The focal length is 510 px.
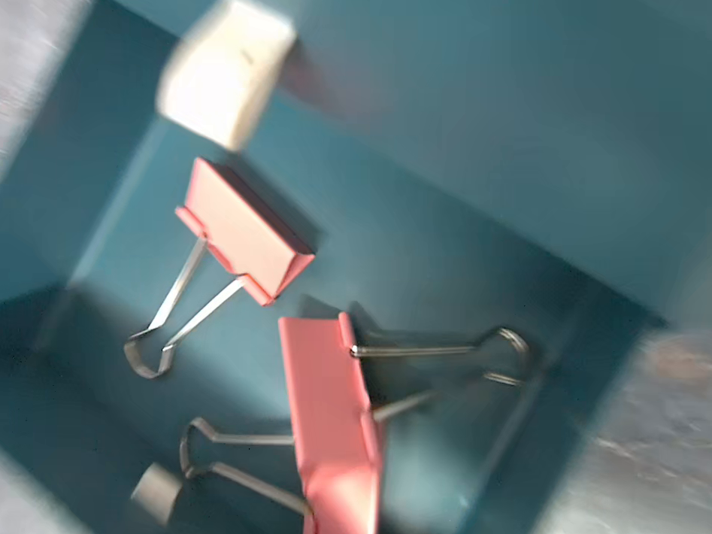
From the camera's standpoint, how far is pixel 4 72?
0.755ft

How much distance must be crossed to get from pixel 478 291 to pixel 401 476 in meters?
0.068

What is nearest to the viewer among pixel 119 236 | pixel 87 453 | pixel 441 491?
pixel 87 453

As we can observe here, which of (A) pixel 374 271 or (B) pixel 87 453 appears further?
(A) pixel 374 271

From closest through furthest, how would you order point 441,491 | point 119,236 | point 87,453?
point 87,453 < point 441,491 < point 119,236

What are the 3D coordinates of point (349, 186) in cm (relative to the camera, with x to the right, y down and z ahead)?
(-0.3, -2.8, 19.5)

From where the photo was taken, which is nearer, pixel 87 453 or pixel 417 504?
pixel 87 453

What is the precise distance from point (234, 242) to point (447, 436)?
0.333ft

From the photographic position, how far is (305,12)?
3.13 inches

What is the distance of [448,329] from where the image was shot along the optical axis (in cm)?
18.8

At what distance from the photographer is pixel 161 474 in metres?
0.166

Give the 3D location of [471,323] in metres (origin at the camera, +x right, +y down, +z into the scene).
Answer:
(0.040, 0.019, 0.187)

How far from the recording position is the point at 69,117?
0.170m

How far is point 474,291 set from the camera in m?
0.188

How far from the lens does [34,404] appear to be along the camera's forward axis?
16.6cm

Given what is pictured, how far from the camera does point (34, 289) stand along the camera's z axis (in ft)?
0.615

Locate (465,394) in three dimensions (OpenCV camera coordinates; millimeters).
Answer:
(38, 42, 183)

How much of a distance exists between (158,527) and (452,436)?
0.337ft

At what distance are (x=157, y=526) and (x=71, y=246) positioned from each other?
0.362 ft

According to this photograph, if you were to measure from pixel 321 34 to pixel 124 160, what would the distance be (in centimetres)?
15.2

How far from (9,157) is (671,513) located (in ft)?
0.788

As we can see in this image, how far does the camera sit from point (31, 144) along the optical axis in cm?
16.1
